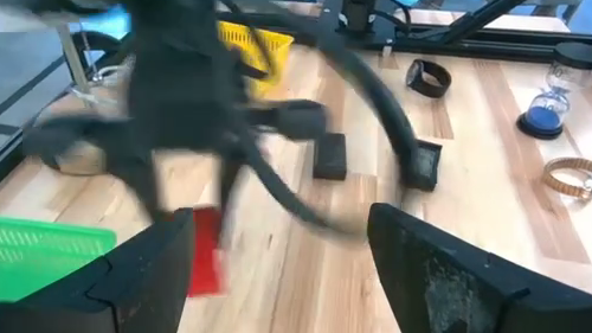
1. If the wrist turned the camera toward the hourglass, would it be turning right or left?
Right
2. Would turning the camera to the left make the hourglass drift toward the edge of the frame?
Yes
